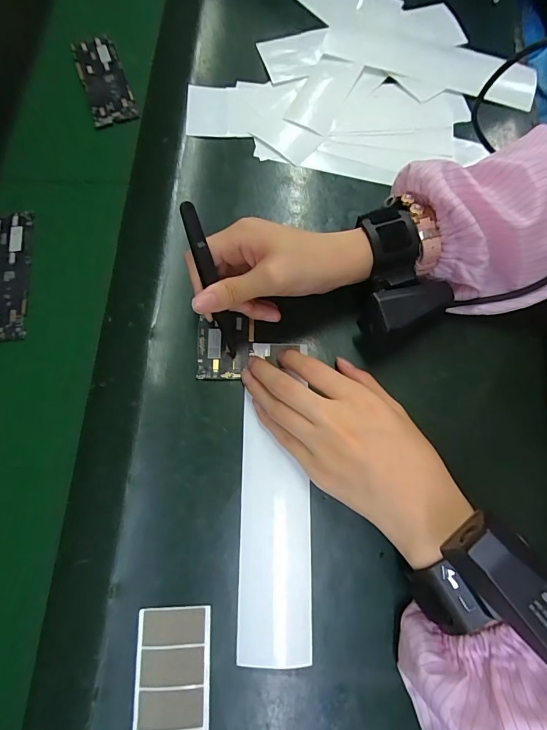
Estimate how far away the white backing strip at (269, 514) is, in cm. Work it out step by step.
Opposite edges: (247, 392), (247, 666)
Real span across the line of sight ≈ 19.7 cm
Apparent span = 666 - 392 = 274 px
Focal length ≈ 380 px
Depth = focal length * real span / apparent span = 380 * 19.7 / 274 = 27.3 cm
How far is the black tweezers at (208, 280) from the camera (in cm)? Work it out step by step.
Opposite edges: (181, 203), (236, 350)
Real span across the line of sight ≈ 11.1 cm
Apparent span = sqrt((236 - 181)^2 + (350 - 203)^2) = 157 px
Depth = focal length * real span / apparent span = 380 * 11.1 / 157 = 26.9 cm
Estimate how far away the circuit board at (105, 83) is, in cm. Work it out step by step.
Opposite edges: (92, 38), (119, 124)
Real span across the line of sight ≈ 9.3 cm
Apparent span = sqrt((119 - 92)^2 + (124 - 38)^2) = 90 px
Depth = focal length * real span / apparent span = 380 * 9.3 / 90 = 39.3 cm
